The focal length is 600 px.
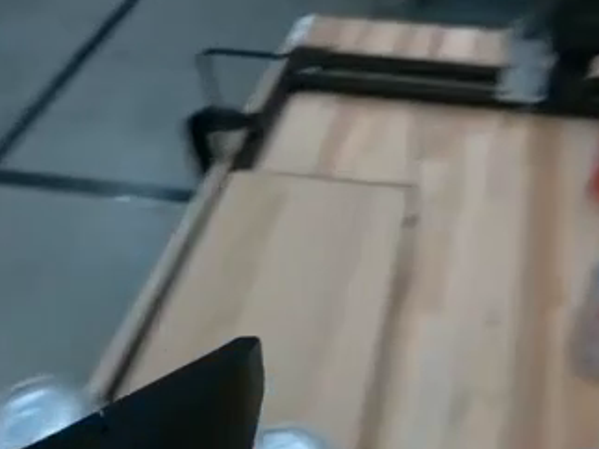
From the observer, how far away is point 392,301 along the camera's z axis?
0.574 m

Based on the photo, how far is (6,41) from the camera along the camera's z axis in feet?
8.378

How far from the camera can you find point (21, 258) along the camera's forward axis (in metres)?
1.732

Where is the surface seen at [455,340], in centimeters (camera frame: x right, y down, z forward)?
(14.3, 10.6, 53.3)

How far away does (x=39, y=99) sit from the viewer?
7.341 feet

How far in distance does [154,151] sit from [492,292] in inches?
61.43

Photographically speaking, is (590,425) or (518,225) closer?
(590,425)

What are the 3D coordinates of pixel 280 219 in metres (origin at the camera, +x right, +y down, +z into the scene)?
(-0.016, -0.004, 0.608)

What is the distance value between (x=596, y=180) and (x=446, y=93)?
23.7 centimetres

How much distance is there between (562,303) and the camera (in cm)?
54.1

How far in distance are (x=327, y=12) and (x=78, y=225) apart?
1276 millimetres

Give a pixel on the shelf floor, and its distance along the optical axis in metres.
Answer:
(305,273), 0.555 metres

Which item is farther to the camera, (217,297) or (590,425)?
(217,297)

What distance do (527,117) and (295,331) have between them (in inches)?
17.31

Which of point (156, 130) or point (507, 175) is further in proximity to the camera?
point (156, 130)

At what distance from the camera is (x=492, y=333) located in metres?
0.531

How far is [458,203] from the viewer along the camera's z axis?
0.653 meters

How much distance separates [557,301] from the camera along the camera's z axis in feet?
1.783
